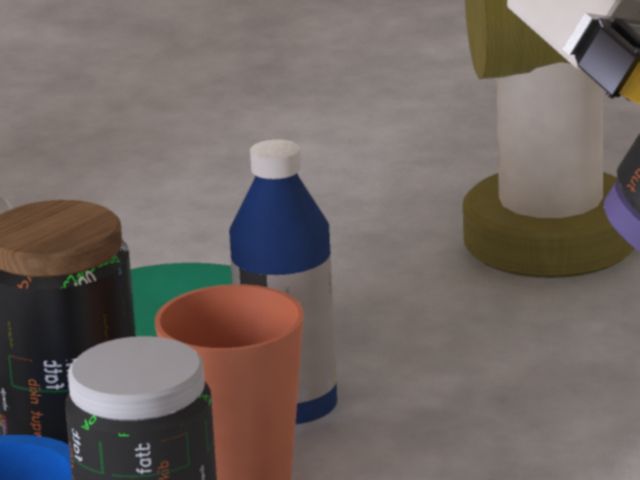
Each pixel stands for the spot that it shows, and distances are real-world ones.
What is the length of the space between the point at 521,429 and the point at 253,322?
0.184 metres

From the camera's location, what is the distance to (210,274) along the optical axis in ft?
6.020

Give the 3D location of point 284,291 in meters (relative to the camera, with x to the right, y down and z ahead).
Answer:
(-0.021, 0.031, 1.623)

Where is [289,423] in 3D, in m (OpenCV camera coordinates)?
(-0.018, 0.106, 1.559)

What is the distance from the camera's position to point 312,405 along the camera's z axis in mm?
1660

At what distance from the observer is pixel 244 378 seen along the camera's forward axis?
152.0 cm

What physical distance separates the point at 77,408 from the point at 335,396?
29.6 centimetres

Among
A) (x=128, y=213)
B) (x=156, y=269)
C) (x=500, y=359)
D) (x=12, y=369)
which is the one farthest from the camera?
(x=128, y=213)

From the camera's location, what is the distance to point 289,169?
1.610 meters

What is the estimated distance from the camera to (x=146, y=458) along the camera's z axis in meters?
1.404

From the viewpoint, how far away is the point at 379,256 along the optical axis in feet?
6.168

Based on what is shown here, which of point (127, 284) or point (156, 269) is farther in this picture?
point (156, 269)

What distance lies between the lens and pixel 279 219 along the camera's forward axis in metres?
1.612

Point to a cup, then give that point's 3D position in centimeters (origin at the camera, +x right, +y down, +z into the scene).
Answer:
(245, 372), at (-4.2, 7.5, 151.8)

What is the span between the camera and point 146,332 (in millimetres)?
1778

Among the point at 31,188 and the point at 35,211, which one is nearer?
the point at 35,211

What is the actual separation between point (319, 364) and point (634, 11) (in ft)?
1.304

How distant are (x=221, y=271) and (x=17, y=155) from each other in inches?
12.01
